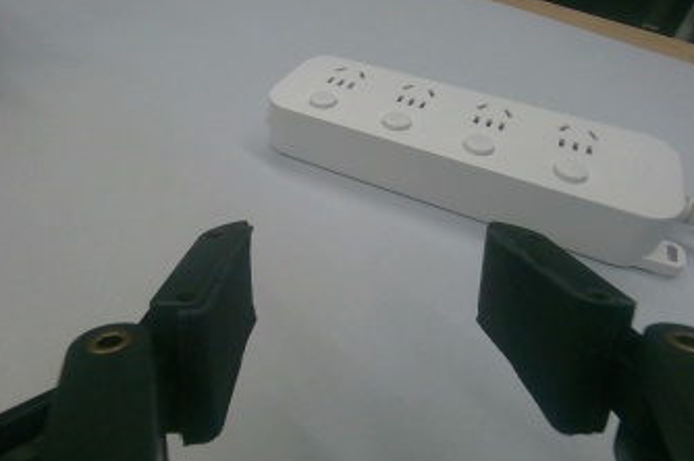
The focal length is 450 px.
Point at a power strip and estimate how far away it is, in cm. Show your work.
Position in the image: (505, 160)
Edge pixels: (270, 104), (679, 213)
Span in the image = sqrt((679 - 270)^2 + (213 - 104)^2) = 423 px
Actual span ≈ 19.1 cm
Depth = focal length * actual span / span in the image = 450 * 19.1 / 423 = 20.3 cm
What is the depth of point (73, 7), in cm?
40.1
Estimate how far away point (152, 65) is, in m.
0.329
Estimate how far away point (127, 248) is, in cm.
20.6
